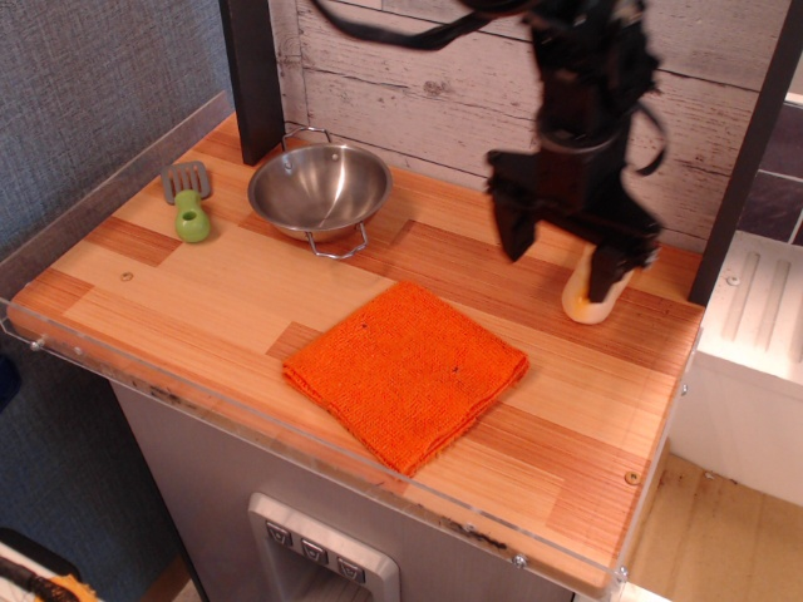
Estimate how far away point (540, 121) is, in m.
0.372
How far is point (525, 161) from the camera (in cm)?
42.1
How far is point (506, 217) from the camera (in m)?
0.433
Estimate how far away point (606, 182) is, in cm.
40.3
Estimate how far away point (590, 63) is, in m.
0.342
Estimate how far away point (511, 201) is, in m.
0.428
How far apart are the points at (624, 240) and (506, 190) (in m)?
0.073
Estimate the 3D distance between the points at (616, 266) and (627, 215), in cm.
2.8
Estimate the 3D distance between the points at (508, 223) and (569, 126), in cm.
8.8
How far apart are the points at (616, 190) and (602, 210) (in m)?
0.017
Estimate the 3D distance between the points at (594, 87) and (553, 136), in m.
0.036
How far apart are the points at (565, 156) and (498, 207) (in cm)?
7.5
